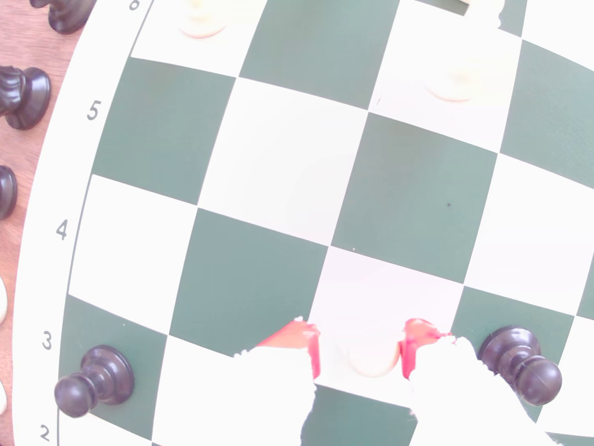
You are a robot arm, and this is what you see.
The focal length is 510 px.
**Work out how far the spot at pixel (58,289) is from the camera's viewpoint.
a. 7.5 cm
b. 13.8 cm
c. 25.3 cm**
b

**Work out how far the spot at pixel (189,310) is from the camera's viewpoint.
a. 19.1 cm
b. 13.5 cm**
b

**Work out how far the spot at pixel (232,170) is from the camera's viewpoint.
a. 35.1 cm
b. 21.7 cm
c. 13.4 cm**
c

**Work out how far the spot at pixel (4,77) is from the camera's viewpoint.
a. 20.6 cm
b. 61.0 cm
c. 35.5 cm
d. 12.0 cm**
d

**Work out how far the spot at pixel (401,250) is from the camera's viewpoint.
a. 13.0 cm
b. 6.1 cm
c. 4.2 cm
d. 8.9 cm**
a

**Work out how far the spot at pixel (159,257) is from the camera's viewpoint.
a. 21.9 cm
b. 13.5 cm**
b

